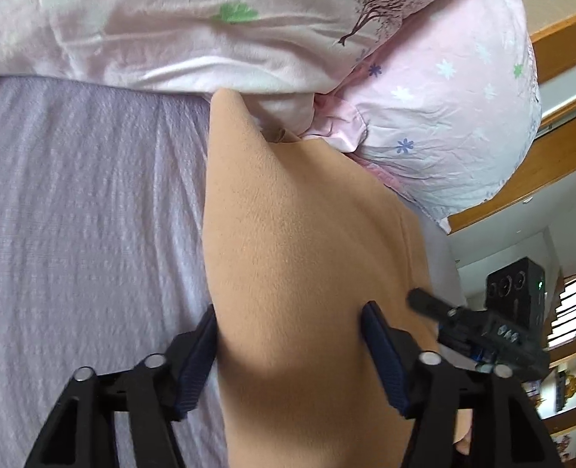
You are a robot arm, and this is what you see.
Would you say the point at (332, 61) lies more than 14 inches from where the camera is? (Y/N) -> N
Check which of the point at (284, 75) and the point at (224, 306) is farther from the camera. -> point at (284, 75)
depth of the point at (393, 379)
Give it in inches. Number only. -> 3.0
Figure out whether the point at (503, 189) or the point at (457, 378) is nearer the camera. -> point at (457, 378)
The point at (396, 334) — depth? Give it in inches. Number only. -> 3.6
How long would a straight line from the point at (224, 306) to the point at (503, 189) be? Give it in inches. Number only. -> 70.4
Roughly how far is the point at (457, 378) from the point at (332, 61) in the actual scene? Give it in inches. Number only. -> 8.4
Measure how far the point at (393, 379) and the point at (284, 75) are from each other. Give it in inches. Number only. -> 7.1
